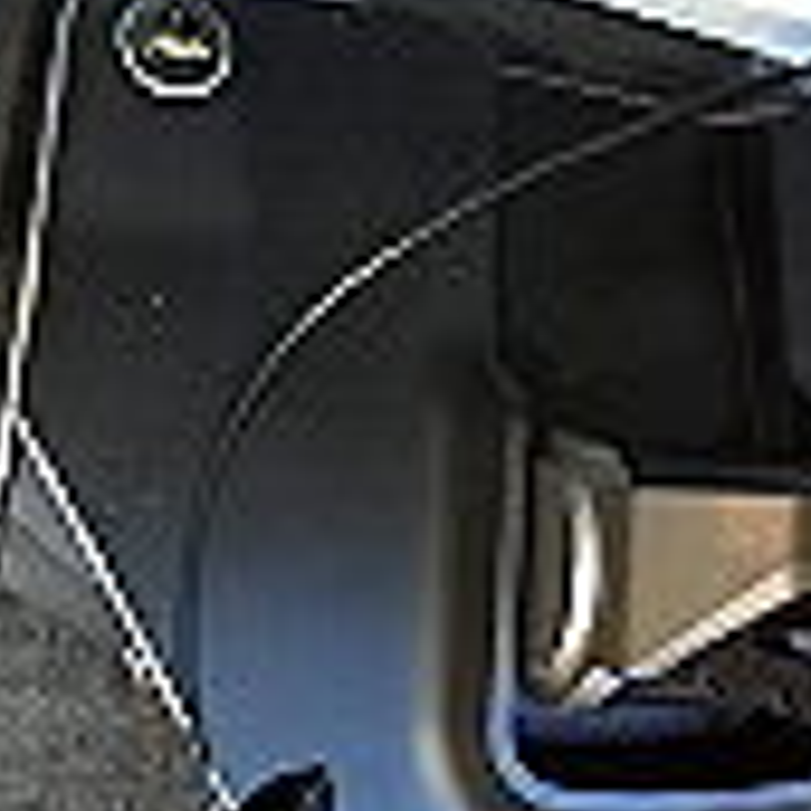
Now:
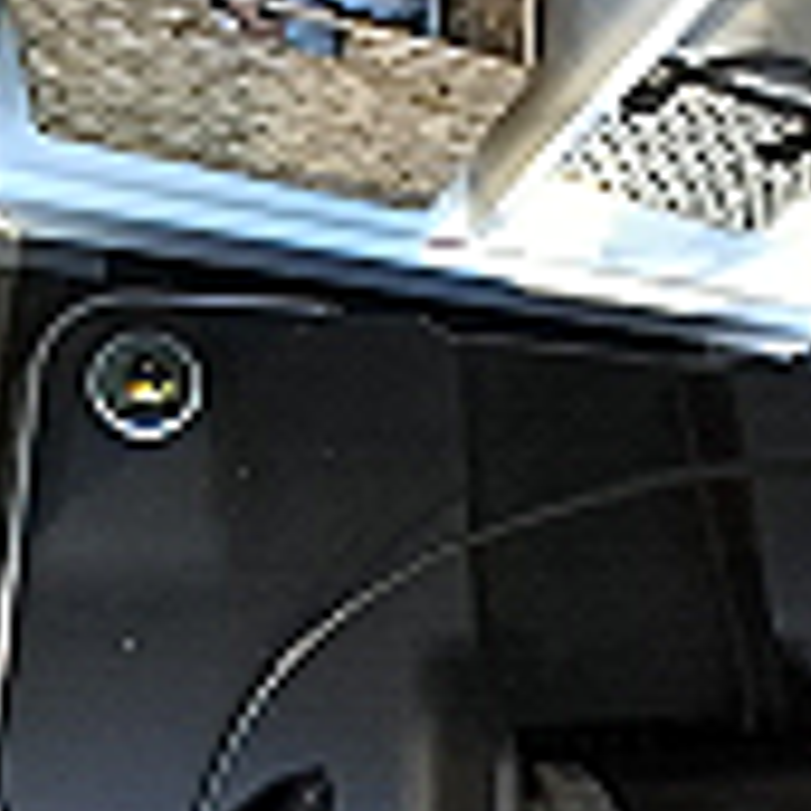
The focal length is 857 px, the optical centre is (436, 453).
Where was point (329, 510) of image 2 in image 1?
[354, 194]
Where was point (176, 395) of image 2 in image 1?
[204, 57]
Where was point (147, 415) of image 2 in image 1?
[175, 71]
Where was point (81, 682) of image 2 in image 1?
[107, 320]
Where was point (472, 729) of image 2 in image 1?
[484, 402]
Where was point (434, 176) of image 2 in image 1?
out of view
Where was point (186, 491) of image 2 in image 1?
[213, 156]
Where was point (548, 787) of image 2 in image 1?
[559, 451]
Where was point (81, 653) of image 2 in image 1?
[107, 294]
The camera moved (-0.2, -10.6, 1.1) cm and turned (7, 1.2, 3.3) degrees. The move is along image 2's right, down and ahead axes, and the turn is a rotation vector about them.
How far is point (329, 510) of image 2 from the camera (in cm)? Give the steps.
In image 1: (354, 194)
Lens distortion: small
With the camera's turn undone = (354, 194) rotated by (-7, -1.2, -3.3) degrees = (327, 310)
Disparity in y = 310 − 510 = -200 px
Pixels from centre = 310 − 453 = -143 px
Depth = (focal length × move down − pixels from centre × move ahead) / disparity = (857 × (-10.6) − (-143) × 1.1) / (-200) = (-9084.2 − (-157.3)) / (-200) = -8926.9 / (-200) = 44.6 cm
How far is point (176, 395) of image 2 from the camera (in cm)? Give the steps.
In image 1: (204, 57)
Lens distortion: small
With the camera's turn undone = (204, 57) rotated by (-7, -1.2, -3.3) degrees = (177, 190)
Disparity in y = 190 − 395 = -205 px
Pixels from centre = 190 − 453 = -263 px
Depth = (focal length × move down − pixels from centre × move ahead) / disparity = (857 × (-10.6) − (-263) × 1.1) / (-205) = (-9084.2 − (-289.3)) / (-205) = -8794.9 / (-205) = 42.9 cm
